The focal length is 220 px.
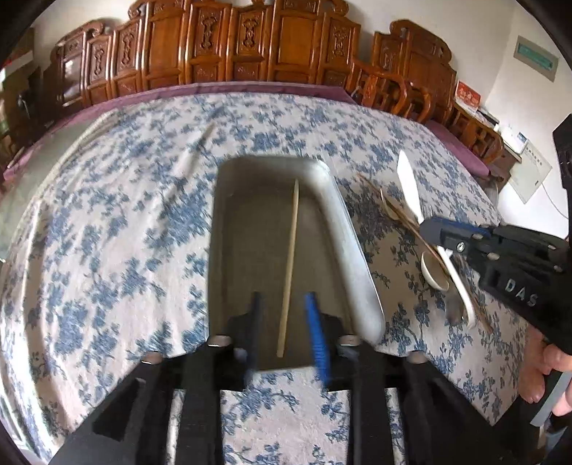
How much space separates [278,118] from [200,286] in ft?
1.256

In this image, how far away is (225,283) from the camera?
0.198 m

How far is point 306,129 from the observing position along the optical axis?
413 mm

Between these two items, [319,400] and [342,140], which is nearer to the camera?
[319,400]

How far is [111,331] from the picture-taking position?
0.147m

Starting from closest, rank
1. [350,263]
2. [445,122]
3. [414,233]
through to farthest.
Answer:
[350,263] → [414,233] → [445,122]

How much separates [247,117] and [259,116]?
2.6 centimetres

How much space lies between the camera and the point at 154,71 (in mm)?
827

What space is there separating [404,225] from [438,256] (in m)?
0.066

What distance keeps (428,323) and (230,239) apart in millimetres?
237

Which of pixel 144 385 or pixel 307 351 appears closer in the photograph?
pixel 144 385

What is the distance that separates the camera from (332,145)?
38.5 cm

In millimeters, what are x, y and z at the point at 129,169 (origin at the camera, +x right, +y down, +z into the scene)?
(-250, -105, 285)

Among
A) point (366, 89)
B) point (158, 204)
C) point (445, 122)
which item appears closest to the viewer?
point (158, 204)

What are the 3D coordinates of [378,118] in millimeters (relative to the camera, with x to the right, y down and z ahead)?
(266, -332, 549)

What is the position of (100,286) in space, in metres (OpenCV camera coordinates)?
(-0.196, 0.054, 0.171)

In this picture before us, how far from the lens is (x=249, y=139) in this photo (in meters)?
0.360

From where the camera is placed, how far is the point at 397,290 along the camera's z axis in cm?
21.9

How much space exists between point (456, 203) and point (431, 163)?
0.138m

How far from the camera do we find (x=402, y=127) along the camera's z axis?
553 millimetres

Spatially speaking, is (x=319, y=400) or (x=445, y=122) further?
(x=445, y=122)

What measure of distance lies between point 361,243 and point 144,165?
0.339 meters

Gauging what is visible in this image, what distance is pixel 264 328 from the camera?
178 millimetres
